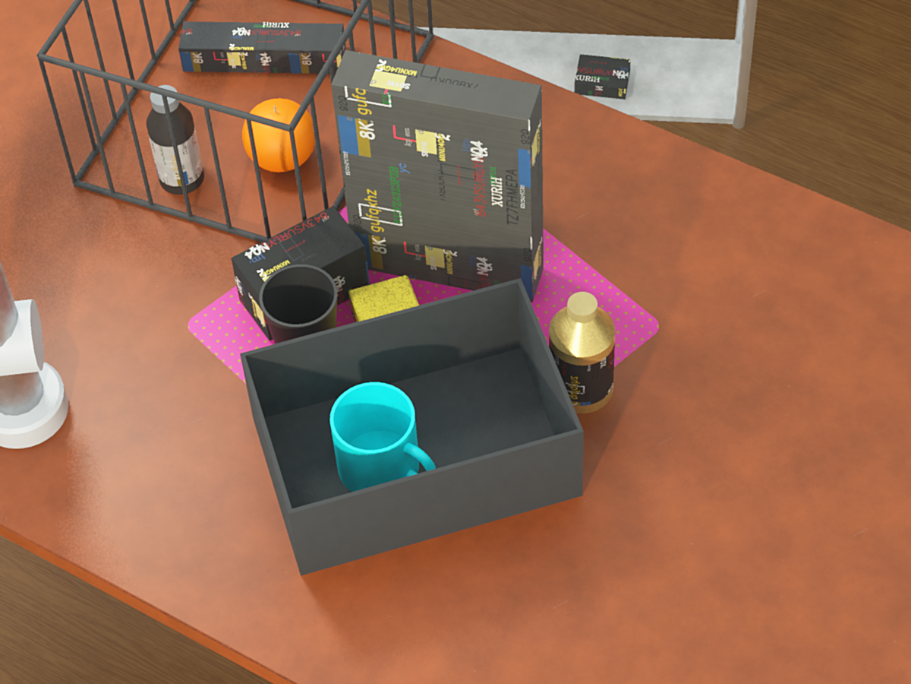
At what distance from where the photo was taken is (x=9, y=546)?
332.4 cm

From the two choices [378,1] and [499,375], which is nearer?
[499,375]

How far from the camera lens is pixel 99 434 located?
2.310 metres

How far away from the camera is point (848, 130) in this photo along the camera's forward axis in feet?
12.283

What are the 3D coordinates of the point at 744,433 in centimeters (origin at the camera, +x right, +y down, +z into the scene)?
(30.2, 9.6, 227.9)

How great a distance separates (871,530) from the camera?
2.205 m

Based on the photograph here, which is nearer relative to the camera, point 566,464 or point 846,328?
point 566,464

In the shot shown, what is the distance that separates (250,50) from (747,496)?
2.662ft

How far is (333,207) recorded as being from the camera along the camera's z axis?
7.800 feet

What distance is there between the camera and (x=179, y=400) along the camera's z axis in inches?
91.76

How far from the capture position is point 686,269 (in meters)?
2.407

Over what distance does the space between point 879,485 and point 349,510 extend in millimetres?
548

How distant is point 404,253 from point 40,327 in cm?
40.2

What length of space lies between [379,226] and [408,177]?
0.326 ft

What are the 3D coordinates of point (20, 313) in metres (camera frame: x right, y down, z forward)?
(-0.437, -0.029, 2.196)

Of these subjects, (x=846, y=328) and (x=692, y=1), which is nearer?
(x=846, y=328)

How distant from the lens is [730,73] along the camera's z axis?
381.4 cm
